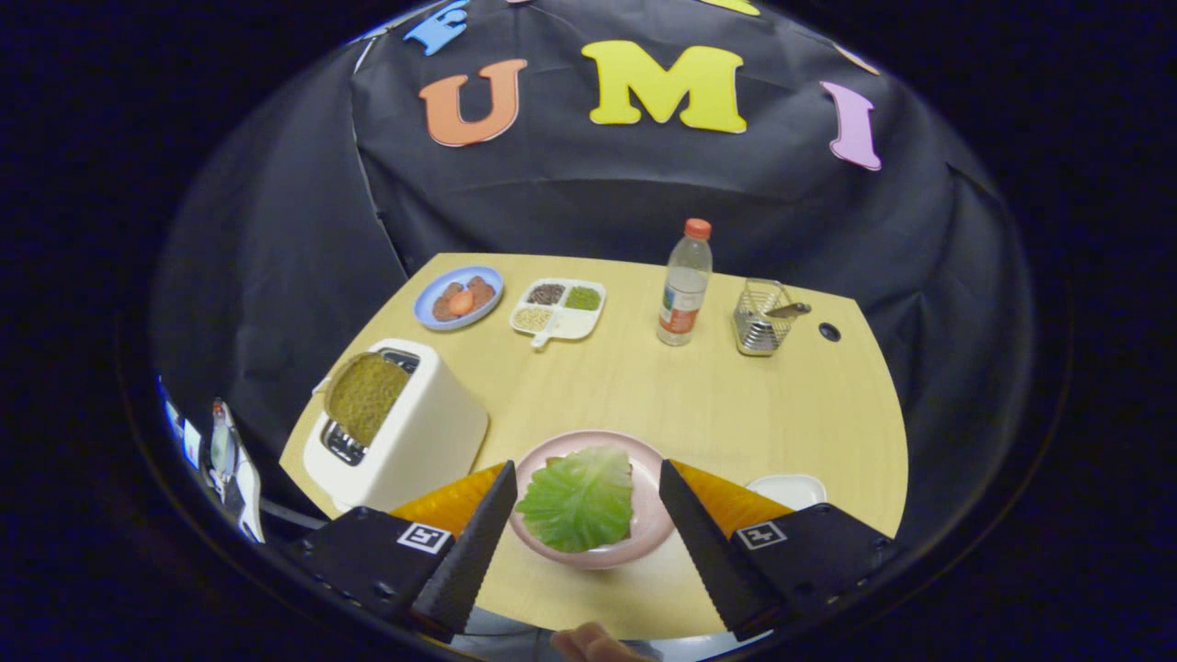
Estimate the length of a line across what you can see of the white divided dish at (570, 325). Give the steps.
True span ≈ 16.3 cm
Opposite edges: (512, 310), (598, 317)
Span in pixels = √((598 - 512)² + (317 - 310)²) = 86 px
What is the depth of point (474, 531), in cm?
7.0
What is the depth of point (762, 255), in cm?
68.1
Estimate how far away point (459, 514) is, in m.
0.079
